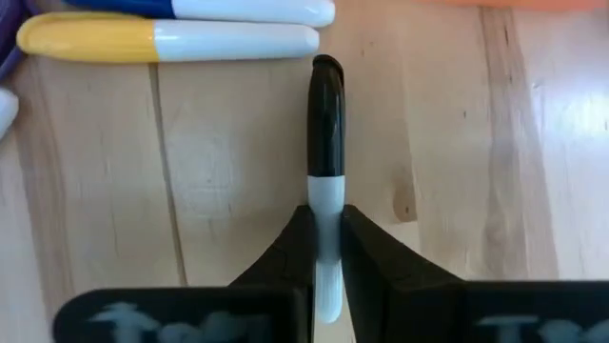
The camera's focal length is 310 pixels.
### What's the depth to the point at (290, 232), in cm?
The depth is 8.4 cm.

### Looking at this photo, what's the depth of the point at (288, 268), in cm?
6.5 cm from the camera.

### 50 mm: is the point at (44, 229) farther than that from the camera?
Yes

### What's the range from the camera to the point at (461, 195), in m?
0.114 m, roughly.

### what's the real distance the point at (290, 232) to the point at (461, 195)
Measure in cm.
About 6.9 cm, straight-line.

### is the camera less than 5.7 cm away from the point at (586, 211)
No

